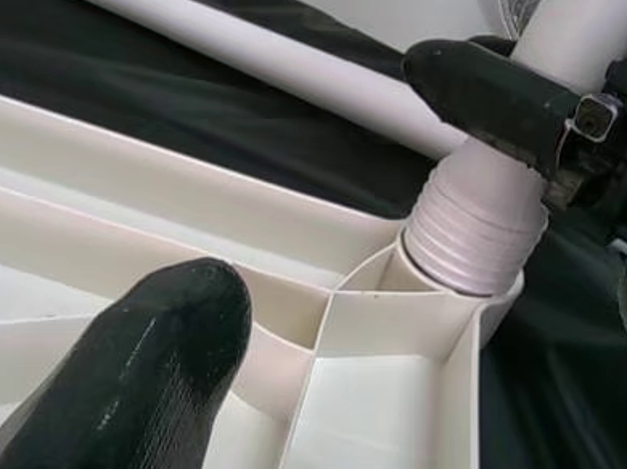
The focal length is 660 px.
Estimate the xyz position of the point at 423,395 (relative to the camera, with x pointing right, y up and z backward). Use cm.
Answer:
(3.9, -5.7, -22.8)

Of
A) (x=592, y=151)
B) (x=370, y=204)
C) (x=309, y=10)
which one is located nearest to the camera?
(x=592, y=151)

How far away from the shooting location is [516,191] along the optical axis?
0.22 metres

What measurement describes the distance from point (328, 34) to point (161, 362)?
49.5 cm

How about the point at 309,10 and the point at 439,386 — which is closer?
the point at 439,386

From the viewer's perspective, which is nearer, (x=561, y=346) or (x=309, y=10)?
(x=561, y=346)

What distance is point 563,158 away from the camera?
18.4cm

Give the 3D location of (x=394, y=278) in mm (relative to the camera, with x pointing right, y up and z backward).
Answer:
(32, -17, -252)

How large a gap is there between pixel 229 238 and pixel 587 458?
0.533 feet

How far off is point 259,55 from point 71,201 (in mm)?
173

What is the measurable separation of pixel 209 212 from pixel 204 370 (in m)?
0.18

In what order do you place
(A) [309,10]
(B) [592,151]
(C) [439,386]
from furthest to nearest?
(A) [309,10]
(C) [439,386]
(B) [592,151]

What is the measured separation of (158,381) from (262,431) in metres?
0.14

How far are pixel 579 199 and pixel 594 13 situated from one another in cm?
6.0

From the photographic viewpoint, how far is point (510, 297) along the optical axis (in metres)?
0.25

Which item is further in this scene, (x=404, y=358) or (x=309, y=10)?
(x=309, y=10)

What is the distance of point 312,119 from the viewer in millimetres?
394

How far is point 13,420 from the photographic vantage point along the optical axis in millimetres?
68

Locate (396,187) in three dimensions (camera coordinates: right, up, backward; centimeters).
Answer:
(4.6, 2.6, -35.5)

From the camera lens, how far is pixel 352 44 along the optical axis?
0.53 meters

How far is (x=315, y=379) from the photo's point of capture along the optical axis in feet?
0.73

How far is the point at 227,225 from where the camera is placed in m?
0.26

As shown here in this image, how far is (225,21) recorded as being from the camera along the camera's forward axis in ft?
1.31
